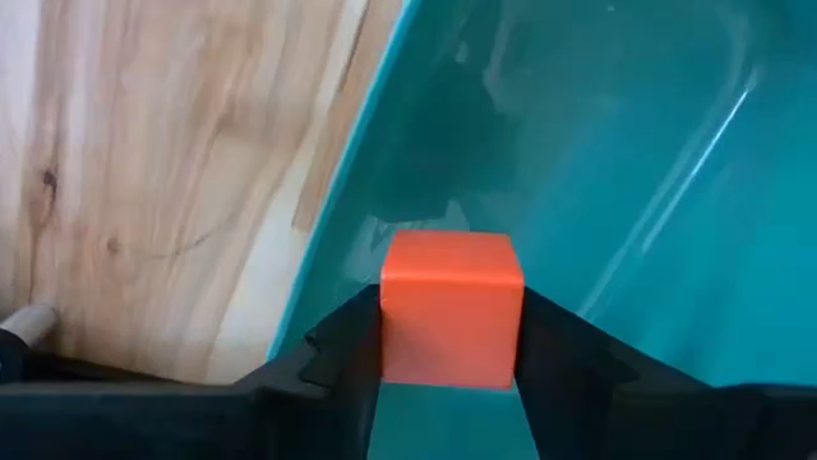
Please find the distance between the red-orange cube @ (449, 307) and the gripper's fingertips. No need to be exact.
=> 2 centimeters.
